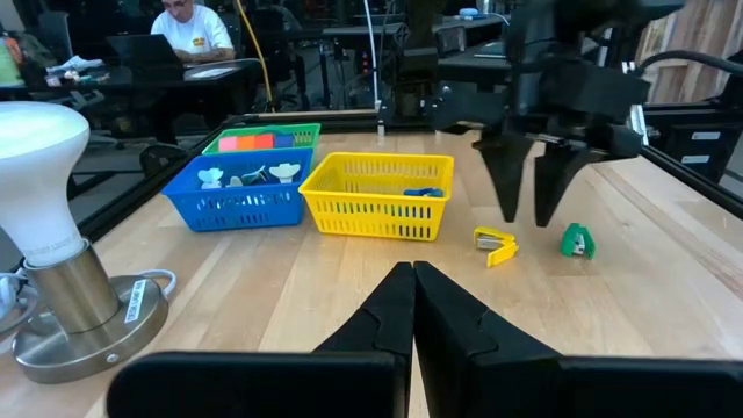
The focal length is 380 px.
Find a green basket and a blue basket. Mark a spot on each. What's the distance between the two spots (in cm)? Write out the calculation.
Green basket: pixel (300, 131), depth ≈ 58.6 cm
Blue basket: pixel (267, 204), depth ≈ 40.8 cm
Gap in the image plane ≈ 11.8 cm
Depth gap = 58.6 - 40.8 = 17.8 cm
Straight-line distance = √(gap in the image plane² + depth gap²) = √(11.8² + 17.8²) = 21.4 cm
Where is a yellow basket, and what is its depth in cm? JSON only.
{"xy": [354, 213], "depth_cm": 37.8}
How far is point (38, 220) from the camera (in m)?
0.230
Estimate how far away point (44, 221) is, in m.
0.233
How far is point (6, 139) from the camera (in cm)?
20.0
